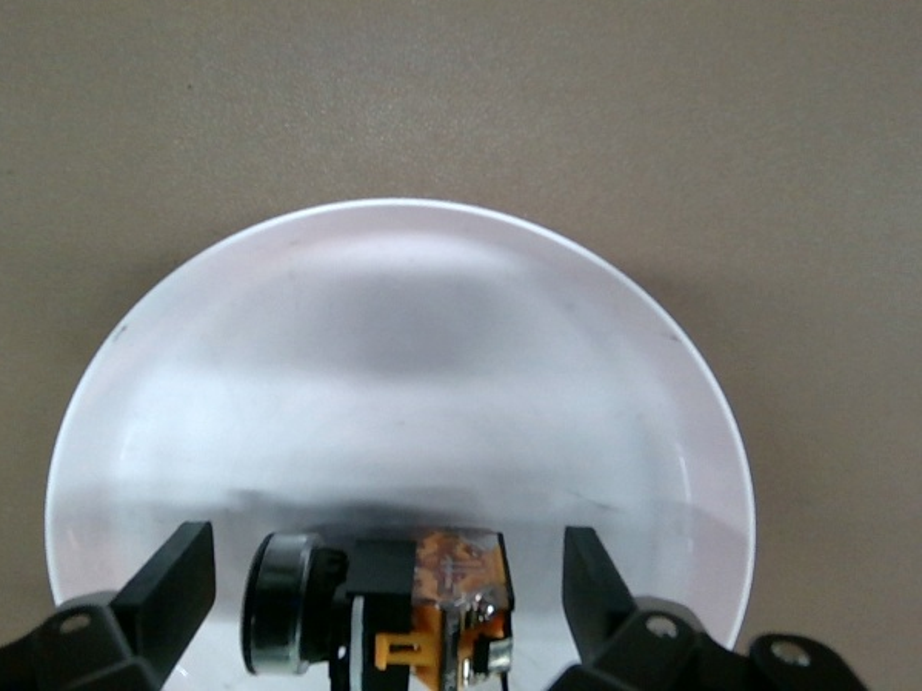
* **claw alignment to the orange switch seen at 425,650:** Right: 0.3 inches / down: 0.4 inches
